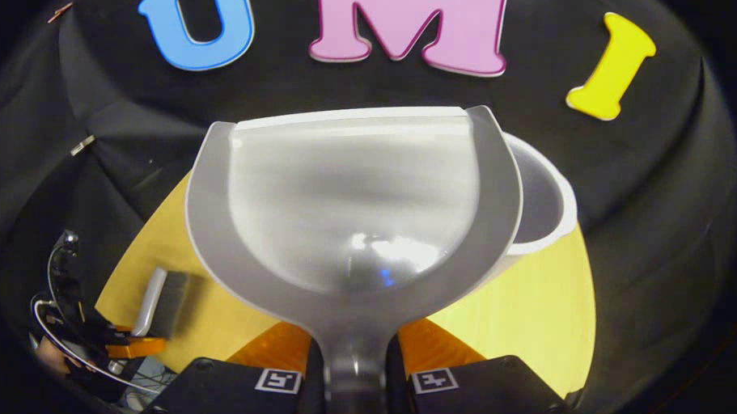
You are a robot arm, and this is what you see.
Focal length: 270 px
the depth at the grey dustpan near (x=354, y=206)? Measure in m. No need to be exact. 0.16
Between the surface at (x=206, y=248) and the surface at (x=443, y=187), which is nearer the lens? surface at (x=206, y=248)
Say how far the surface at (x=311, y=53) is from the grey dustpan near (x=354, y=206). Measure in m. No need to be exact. 0.39
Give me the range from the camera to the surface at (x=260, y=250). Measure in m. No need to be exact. 0.15
